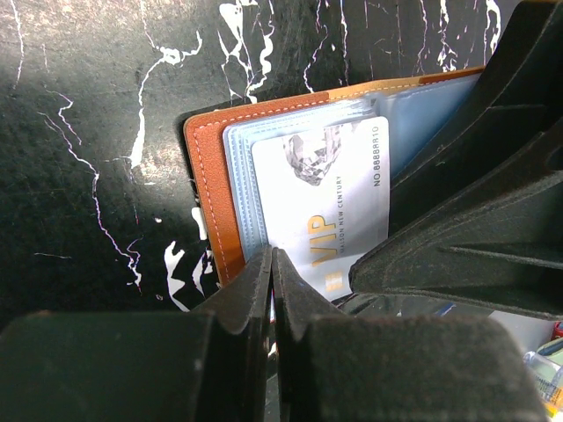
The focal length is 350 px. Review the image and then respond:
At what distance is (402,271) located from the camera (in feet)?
0.431

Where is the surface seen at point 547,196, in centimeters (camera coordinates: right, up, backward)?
(9.2, 0.6, -11.5)

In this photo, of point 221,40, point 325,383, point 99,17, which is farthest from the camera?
point 221,40

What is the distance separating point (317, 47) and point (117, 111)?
0.086 meters

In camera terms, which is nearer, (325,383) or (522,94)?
(325,383)

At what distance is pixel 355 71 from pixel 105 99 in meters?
0.111

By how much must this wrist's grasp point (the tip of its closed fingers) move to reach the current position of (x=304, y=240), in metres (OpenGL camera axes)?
(0.015, 0.007, -0.001)

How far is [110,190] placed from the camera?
0.115 m

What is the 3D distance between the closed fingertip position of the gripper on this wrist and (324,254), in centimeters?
2.5

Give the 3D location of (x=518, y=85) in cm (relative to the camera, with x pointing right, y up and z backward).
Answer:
(9.1, 4.8, -12.8)

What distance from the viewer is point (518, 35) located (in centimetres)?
12.9

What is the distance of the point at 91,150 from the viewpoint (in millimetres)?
108

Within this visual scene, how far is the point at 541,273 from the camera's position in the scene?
13.2 centimetres

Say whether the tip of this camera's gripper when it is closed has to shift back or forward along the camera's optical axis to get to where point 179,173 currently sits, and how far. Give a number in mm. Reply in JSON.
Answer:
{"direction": "back", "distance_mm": 22}

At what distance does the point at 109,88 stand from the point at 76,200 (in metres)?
0.037

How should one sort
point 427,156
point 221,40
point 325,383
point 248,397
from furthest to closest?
point 427,156 → point 221,40 → point 248,397 → point 325,383

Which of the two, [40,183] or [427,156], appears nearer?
[40,183]

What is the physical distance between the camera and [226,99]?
13.0 centimetres

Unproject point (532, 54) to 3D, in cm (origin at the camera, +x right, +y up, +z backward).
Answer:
(9.3, 5.8, -12.3)

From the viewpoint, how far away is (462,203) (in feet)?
0.384

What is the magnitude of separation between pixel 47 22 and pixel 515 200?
5.80 inches

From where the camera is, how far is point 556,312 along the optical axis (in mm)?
125

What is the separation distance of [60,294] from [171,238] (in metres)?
0.041

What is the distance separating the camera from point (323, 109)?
133 mm

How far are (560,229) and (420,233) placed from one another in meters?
0.051

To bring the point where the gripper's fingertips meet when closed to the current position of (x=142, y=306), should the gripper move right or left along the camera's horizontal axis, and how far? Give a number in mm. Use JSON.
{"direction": "left", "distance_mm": 49}

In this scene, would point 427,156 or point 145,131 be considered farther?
point 427,156
